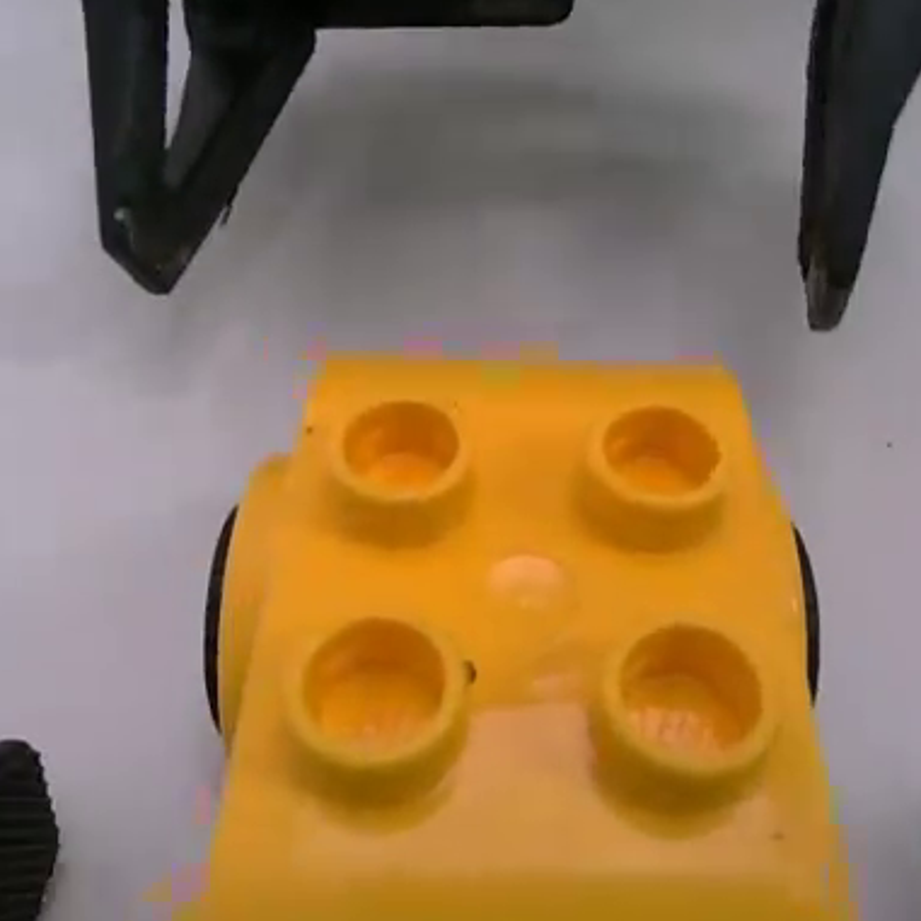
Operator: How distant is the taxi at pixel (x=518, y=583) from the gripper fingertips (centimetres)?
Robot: Roughly 3cm.
